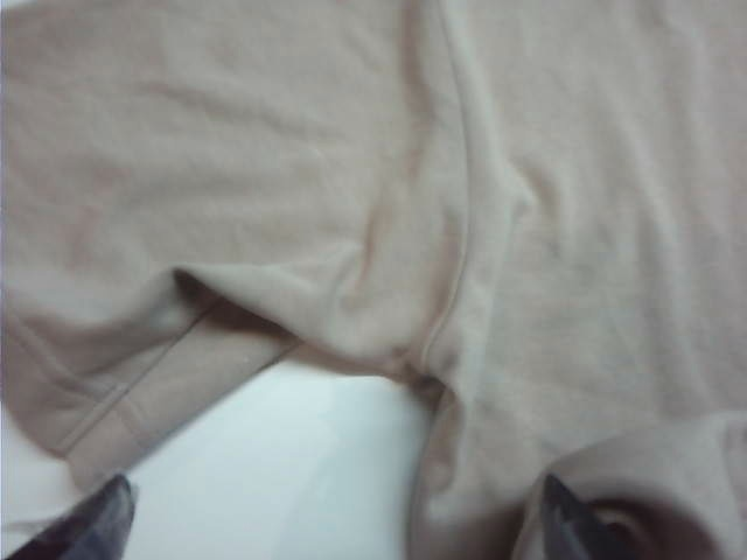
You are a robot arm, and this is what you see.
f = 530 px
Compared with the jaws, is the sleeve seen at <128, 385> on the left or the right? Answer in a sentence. The sleeve seen at <128, 385> is positioned to the gripper's left.
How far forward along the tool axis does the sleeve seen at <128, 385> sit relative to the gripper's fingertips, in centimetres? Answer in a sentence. Along the tool axis, the sleeve seen at <128, 385> sits beyond the tool tip by 6.5 cm.
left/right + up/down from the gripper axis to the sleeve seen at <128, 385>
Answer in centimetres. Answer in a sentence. The in-plane displacement from the gripper axis to the sleeve seen at <128, 385> amounts to 7.1 cm left and 3.0 cm down.
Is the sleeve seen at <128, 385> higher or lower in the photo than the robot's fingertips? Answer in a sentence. In the photo, the sleeve seen at <128, 385> appears higher than the robot's fingertips.
